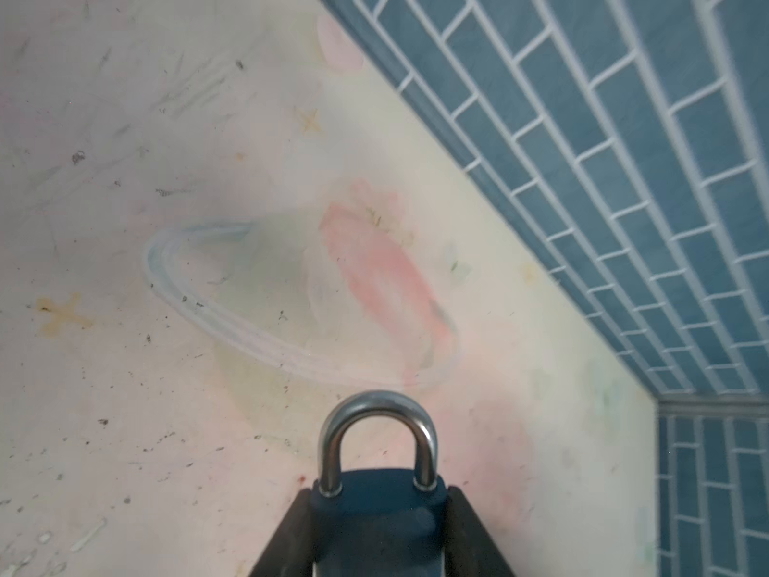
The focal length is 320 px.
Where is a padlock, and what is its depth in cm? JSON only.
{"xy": [377, 509], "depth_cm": 8.1}
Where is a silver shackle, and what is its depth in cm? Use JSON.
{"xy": [371, 403], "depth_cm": 8.6}
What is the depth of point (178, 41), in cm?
22.9
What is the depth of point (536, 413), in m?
0.40
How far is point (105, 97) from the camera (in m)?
0.20
